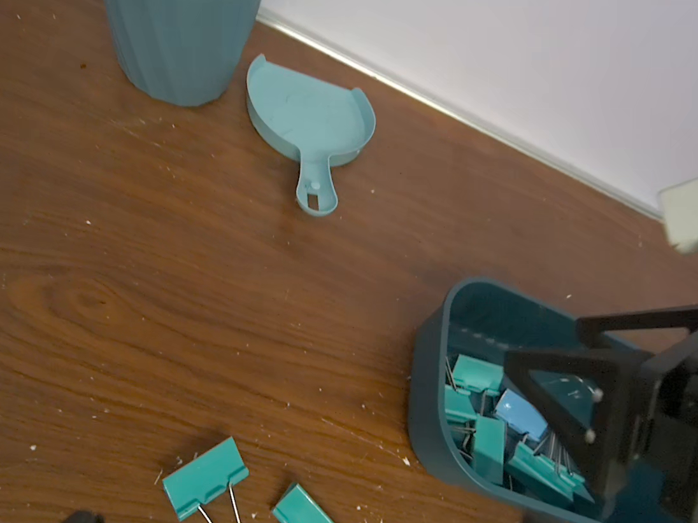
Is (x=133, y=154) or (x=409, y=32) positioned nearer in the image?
(x=133, y=154)

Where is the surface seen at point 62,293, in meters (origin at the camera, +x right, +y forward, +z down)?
(-0.211, 0.294, 0.022)

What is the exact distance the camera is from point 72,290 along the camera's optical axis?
0.976 ft

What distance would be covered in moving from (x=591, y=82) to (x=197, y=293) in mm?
527

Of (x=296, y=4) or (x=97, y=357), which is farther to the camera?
(x=296, y=4)

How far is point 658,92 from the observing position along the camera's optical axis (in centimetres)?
56.9

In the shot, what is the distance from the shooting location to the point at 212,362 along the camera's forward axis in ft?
1.05

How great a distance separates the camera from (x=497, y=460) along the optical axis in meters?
0.37

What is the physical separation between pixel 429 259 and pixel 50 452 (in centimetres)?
36.4

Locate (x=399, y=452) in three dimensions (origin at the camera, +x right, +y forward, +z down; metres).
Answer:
(0.040, 0.357, 0.148)

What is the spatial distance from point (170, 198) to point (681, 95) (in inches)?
23.96

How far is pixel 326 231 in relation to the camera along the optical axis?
1.380 feet

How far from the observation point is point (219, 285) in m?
0.35

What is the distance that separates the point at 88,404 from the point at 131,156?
0.656ft

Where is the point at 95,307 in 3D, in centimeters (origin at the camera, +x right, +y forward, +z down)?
(-18.9, 30.0, 3.3)

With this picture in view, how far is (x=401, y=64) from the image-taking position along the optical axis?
56.5 centimetres

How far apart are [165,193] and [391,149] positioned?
0.27 m

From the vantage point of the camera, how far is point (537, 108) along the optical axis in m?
0.60

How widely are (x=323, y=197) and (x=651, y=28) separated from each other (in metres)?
0.41

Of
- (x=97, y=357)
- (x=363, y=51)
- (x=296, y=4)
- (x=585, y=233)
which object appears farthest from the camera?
(x=585, y=233)

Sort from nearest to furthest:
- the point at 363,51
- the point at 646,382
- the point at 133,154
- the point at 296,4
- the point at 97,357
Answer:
the point at 646,382 < the point at 97,357 < the point at 133,154 < the point at 296,4 < the point at 363,51

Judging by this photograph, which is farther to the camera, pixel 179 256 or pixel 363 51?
pixel 363 51

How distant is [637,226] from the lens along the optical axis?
67.3cm
